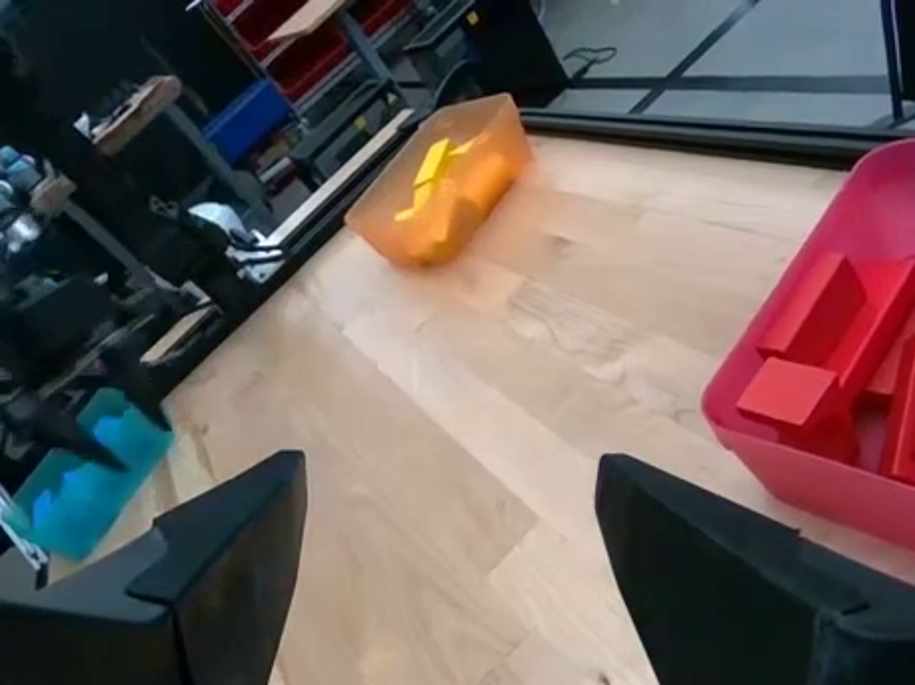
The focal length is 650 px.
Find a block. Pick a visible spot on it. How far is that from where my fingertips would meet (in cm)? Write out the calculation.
Where the fingertips would meet: at (460, 472), depth: about 10.9 cm
Block: at (820, 310), depth: about 29.5 cm
Ahead = object depth - fingertip depth = 29.5 - 10.9 = 18.6 cm
Right of the fingertips: about 18.4 cm
Down from the fingertips: about -4.2 cm
Total distance = sqrt(ahead^2 + right^2 + down^2) = sqrt(18.6^2 + 18.4^2 + (-4.2)^2) = 26.5 cm
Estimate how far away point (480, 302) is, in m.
0.56
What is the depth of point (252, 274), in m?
0.85
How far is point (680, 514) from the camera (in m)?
0.08
